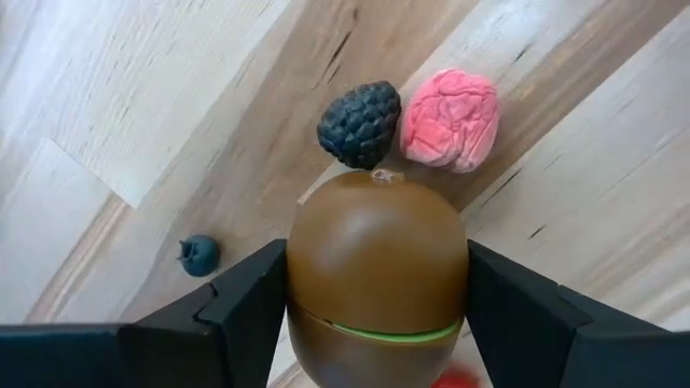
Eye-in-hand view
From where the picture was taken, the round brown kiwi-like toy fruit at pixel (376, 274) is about 8.6 centimetres away.
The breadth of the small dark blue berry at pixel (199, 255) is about 1.5 centimetres.
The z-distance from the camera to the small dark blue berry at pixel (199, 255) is 12.8 centimetres.
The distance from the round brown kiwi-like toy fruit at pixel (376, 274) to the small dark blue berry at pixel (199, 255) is 7.4 centimetres.
